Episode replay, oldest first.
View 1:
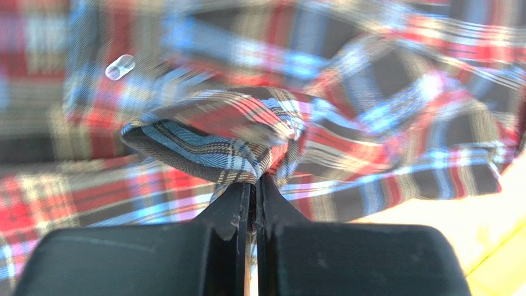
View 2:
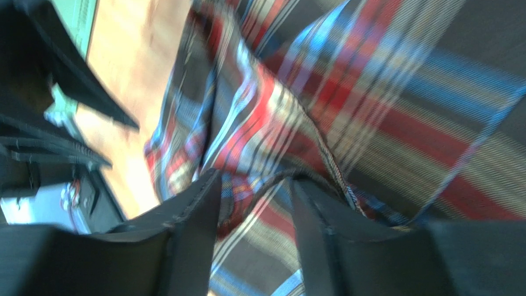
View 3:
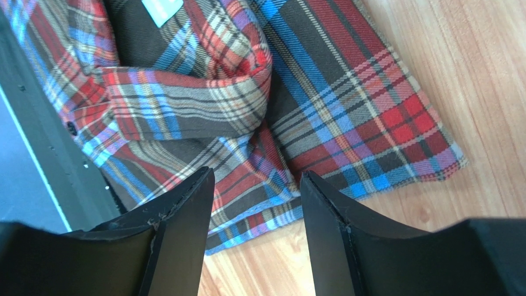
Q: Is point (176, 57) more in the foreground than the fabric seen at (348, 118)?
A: no
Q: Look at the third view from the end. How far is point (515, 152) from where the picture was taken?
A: 0.409 m
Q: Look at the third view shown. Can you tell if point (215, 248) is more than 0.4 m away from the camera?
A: no
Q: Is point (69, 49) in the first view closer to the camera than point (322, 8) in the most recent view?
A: no
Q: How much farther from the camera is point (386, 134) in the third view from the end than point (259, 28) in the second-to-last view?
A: 0.076 m
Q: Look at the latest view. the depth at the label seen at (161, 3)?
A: 0.162 m
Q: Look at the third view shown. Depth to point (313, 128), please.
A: 0.153 m
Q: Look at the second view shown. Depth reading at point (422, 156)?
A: 0.158 m
